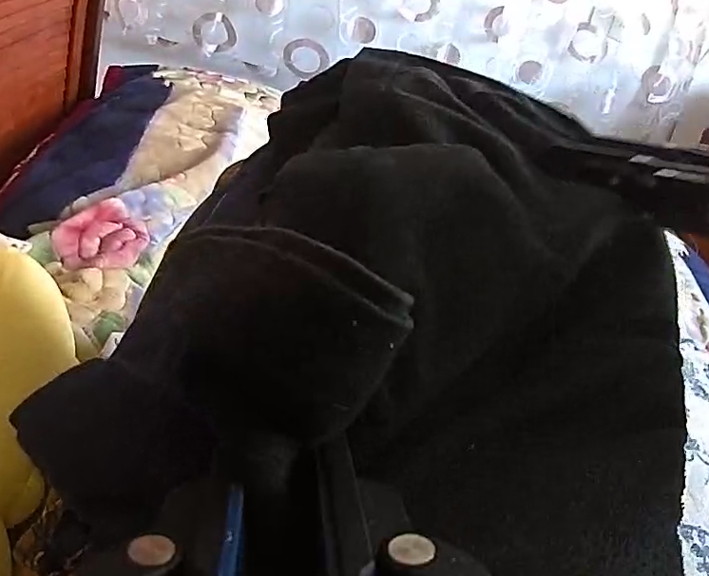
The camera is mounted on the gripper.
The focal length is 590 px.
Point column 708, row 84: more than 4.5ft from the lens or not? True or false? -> True
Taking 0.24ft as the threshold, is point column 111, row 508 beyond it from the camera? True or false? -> True
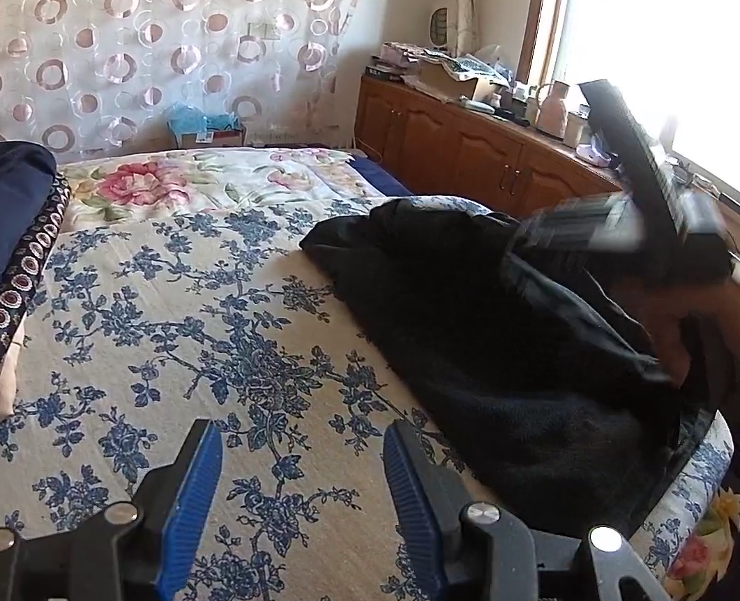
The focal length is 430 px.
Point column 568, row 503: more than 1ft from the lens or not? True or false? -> False
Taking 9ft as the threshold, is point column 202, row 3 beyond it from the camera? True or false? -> False
